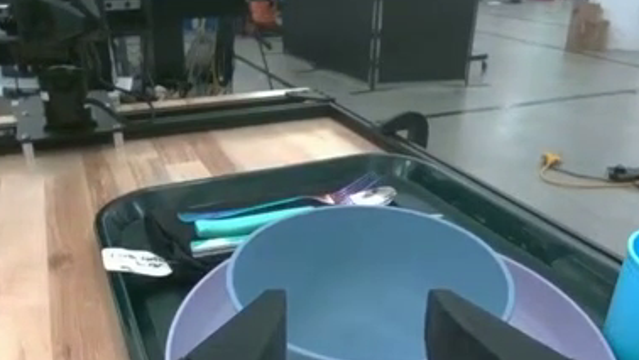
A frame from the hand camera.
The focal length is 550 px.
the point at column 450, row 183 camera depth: 22.7 in.
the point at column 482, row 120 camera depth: 150.9 in.
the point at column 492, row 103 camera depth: 166.5 in.
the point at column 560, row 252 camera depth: 18.2 in.
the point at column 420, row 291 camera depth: 13.9 in.
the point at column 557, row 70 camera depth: 205.4 in.
